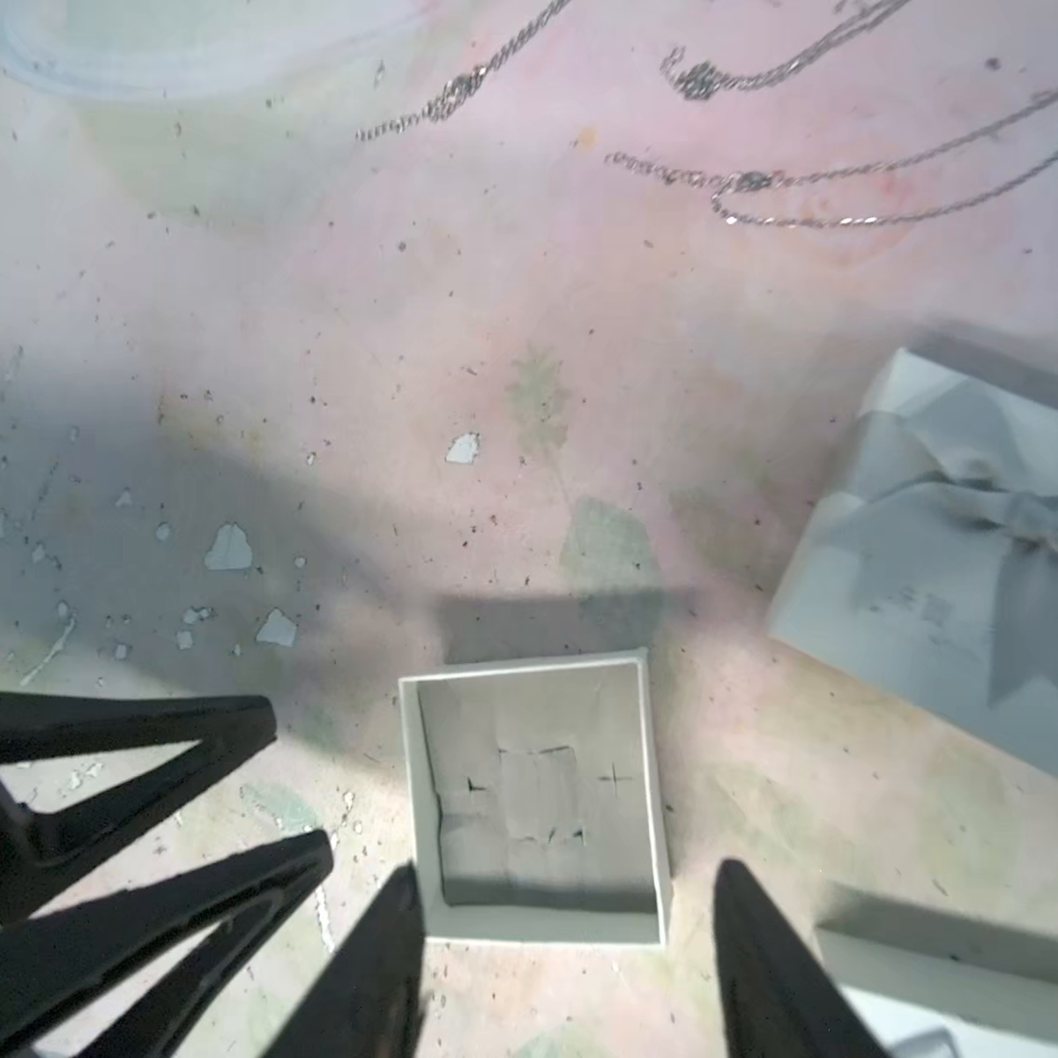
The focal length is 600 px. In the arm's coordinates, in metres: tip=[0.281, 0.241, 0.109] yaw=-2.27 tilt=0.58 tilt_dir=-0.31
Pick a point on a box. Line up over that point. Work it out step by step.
Box: pixel (532, 765)
Going straight down, the gripper lands at: (631, 740)
Offset right in the picture ~ -0.033 m
Offset up in the picture ~ -0.011 m
Picture right, in the arm's axes = (cos(yaw), sin(yaw)) = (cos(-2.27), sin(-2.27)) = (-0.644, -0.765)
Picture up, in the arm's axes = (-sin(yaw), cos(yaw)) = (0.765, -0.644)
Move = offset right * picture right + offset up * picture up = -0.033 * (-0.644, -0.765) + (-0.011) * (0.765, -0.644) = (0.013, 0.032) m
Goal = tip + move = (0.281, 0.241) + (0.013, 0.032) = (0.294, 0.273) m
Distance to move = sqrt(0.013**2 + 0.032**2) = 0.035 m
Already lined up (within 0.02 m)? 0.035 >= 0.02, so no
